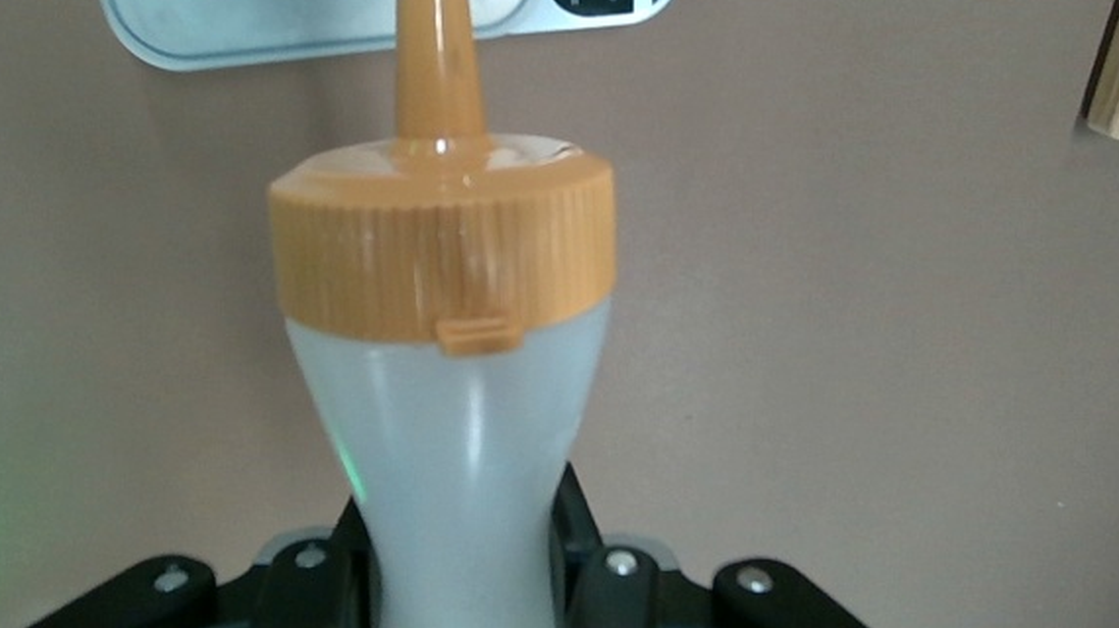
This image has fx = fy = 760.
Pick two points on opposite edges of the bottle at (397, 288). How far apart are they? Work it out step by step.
Actual size ≈ 5.1 cm
Edges: (279, 288), (611, 288)
Apparent size = 611 - 279 = 332 px
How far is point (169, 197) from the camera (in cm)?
32.2
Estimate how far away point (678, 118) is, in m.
0.33
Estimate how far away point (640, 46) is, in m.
0.31
